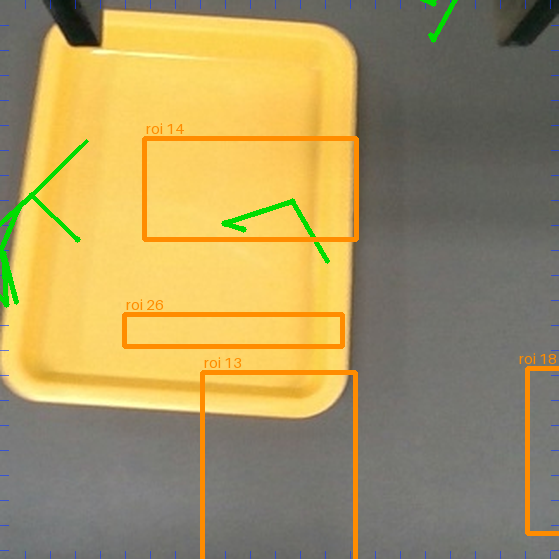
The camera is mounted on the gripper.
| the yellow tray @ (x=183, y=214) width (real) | 10.5 inches. |
